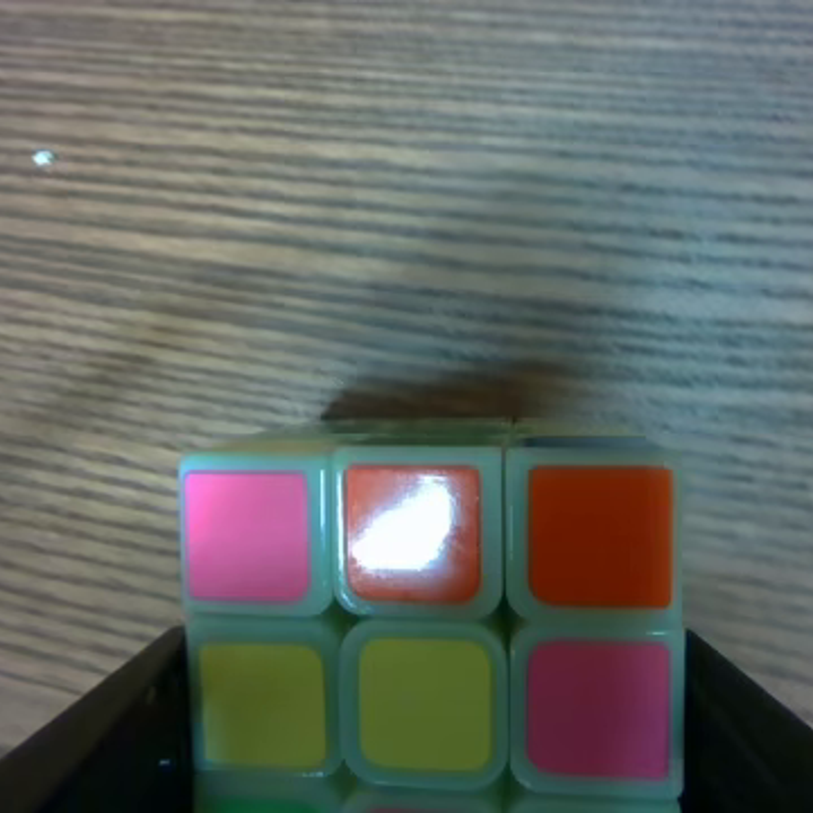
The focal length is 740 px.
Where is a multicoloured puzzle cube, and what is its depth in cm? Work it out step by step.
Location: (432, 574)
Edge pixels: (186, 616), (680, 616)
Size in the image = 680 - 186 = 494 px
True size ≈ 5.5 cm
Depth = focal length · true size / size in the image = 740 · 5.5 / 494 = 8.2 cm
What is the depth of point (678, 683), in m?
0.077
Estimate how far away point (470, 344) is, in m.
0.135
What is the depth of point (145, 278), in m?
0.144
